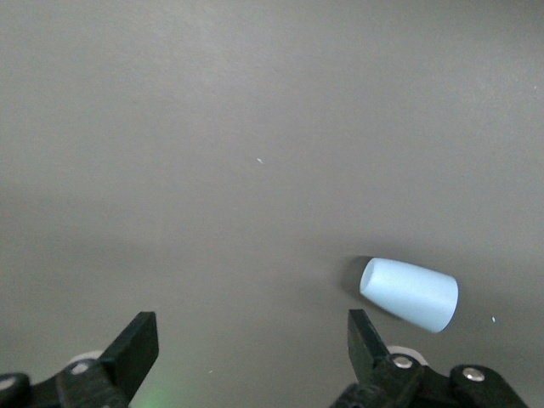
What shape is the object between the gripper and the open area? It is a slightly tapered cylinder with rounded edges.
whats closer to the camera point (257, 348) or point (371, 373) point (371, 373)
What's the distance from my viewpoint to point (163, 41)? 43.4 centimeters
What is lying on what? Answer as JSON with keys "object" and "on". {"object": "pale bluish-white object", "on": "plain grey surface"}
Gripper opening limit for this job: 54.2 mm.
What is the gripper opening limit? 54.2 mm
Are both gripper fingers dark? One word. Yes
